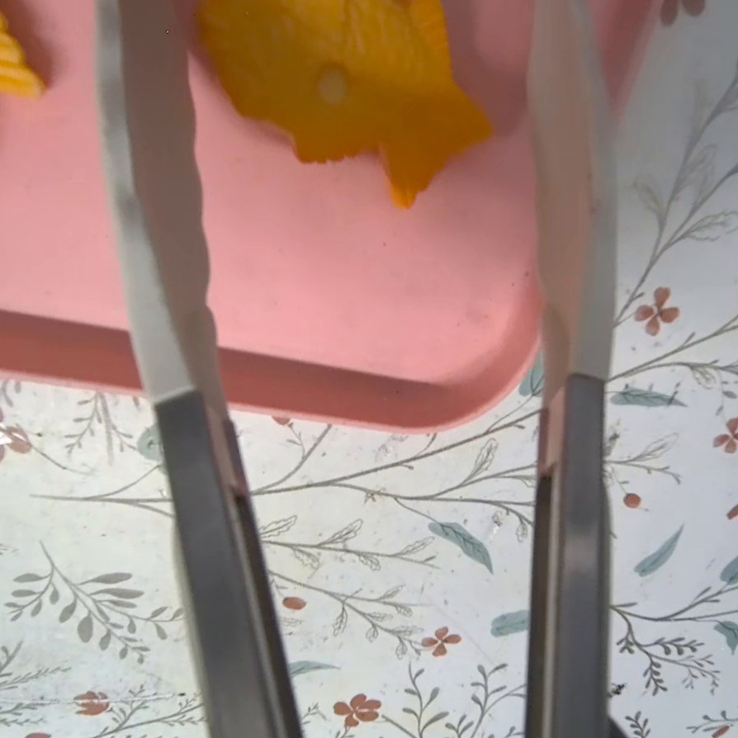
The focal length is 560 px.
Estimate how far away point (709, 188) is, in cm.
15.9
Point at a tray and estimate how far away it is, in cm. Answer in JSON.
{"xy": [375, 306], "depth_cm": 15.2}
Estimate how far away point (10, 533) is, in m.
0.163
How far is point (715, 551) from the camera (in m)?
0.232
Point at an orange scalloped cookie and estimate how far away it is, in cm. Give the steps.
Location: (331, 59)
Edges: (205, 0), (491, 133)
Span in pixels = sqrt((491 - 205)**2 + (133 - 0)**2) = 315 px
Actual span ~ 6.3 cm
Depth = focal length * actual span / span in pixels = 560 * 6.3 / 315 = 11.2 cm
